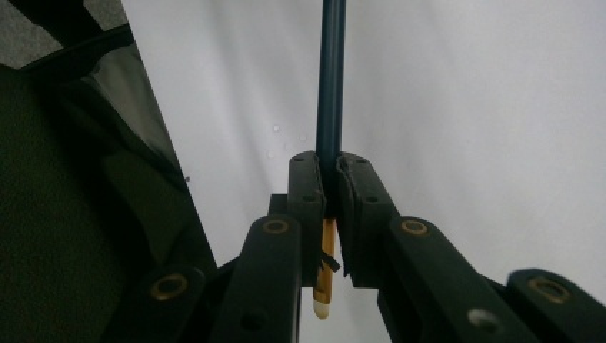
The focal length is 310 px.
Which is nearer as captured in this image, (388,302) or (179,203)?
(388,302)

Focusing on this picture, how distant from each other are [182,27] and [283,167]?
0.320 ft

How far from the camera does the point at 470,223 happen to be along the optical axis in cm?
16.4

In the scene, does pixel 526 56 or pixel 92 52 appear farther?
pixel 92 52

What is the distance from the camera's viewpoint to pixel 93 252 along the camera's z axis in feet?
0.667

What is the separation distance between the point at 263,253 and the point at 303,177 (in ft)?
0.110

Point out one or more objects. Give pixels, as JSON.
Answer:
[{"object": "thin dark blue pencil", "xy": [330, 86]}]

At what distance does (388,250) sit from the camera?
7.3 centimetres

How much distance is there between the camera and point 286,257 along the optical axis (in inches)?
2.50

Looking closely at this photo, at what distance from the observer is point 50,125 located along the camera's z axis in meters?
0.208

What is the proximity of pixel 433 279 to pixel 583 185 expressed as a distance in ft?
0.546

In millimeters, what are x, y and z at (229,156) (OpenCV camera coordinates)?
(-39, -8, 168)

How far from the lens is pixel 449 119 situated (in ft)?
0.553

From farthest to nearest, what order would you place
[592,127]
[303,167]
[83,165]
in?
[83,165], [592,127], [303,167]

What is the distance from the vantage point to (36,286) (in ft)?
0.586

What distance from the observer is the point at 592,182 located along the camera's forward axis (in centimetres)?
16.4

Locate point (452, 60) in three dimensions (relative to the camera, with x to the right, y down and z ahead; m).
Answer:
(0.083, -0.061, 0.171)

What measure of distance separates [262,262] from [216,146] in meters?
0.117
